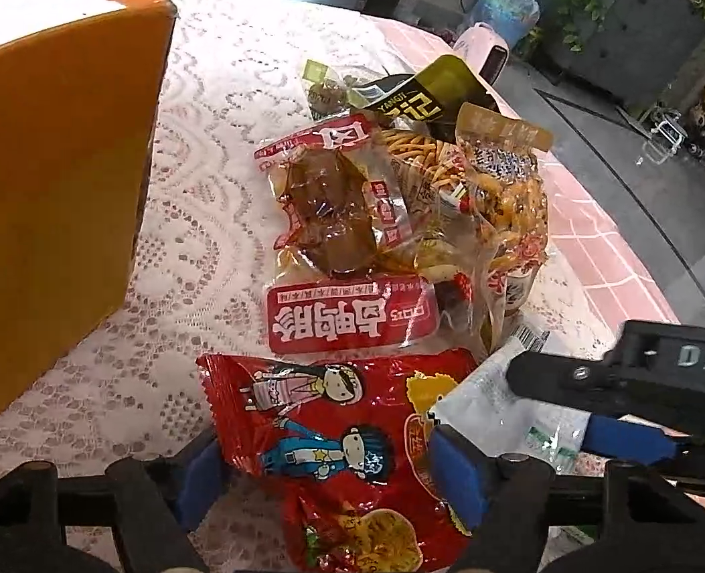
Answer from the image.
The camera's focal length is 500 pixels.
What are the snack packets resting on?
The snack packets are on a table with a white lace-patterned cover.

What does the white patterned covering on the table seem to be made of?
Lace or lace-like material

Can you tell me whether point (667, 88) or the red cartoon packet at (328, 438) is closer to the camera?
red cartoon packet at (328, 438)

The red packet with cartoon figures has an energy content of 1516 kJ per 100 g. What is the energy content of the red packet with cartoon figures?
1516 kJ per 100 g

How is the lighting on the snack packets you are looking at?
The packets are brightly lit, with shiny reflections on their plastic wrapping.

